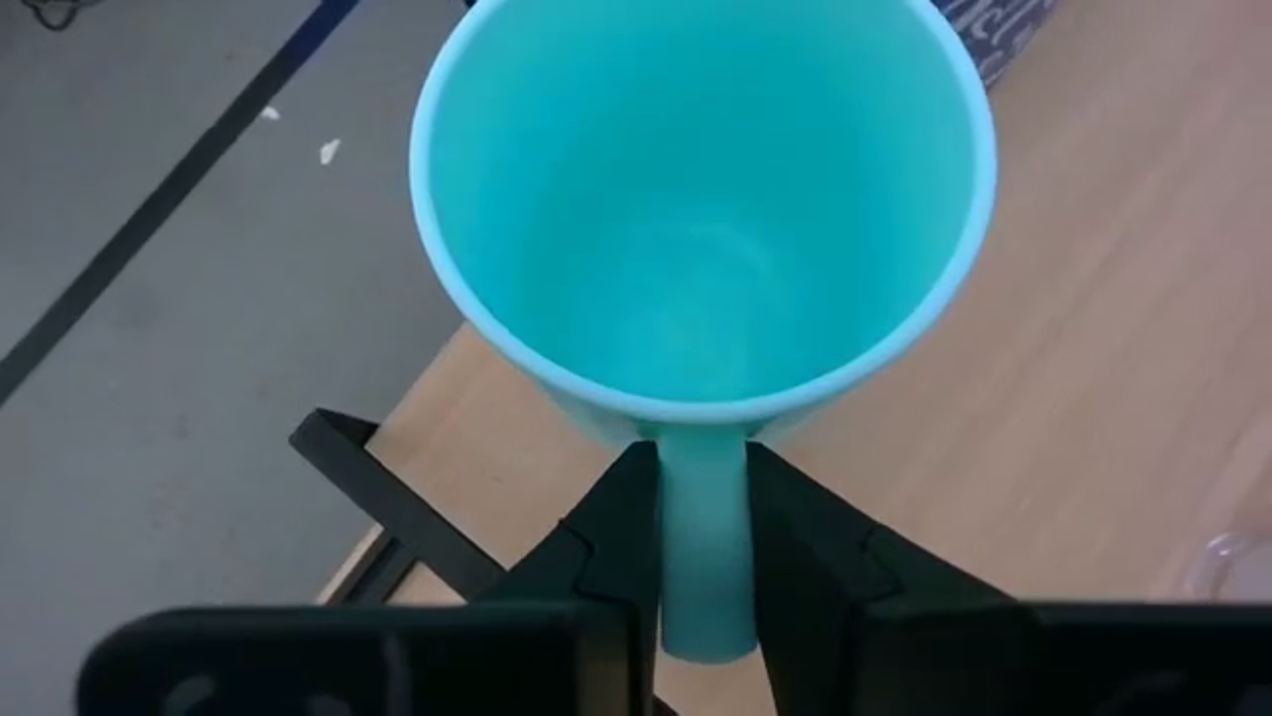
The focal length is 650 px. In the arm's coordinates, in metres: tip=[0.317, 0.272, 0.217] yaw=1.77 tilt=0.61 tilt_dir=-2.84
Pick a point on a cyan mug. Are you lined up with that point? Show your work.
Cyan mug: pixel (704, 162)
Where the gripper would land if lowered vertically: (700, 476)
Gap right in the image ≈ 0.003 m
Gap up in the image ≈ 0.072 m
Image right, in the arm's axes = (cos(yaw), sin(yaw)) = (cos(1.77), sin(1.77)) = (-0.198, 0.980)
Image up, in the arm's axes = (-sin(yaw), cos(yaw)) = (-0.980, -0.198)
Move = gap right × image right + gap up × image up = 0.003 × (-0.198, 0.980) + 0.072 × (-0.980, -0.198) = (-0.071, -0.011) m
New position = tip + move = (0.317, 0.272) + (-0.071, -0.011) = (0.246, 0.261) m
Length of the move = √((-0.071)² + (-0.011)²) = 0.072 m
Lined up (within 0.02 m)? 0.072 ≥ 0.02, so no
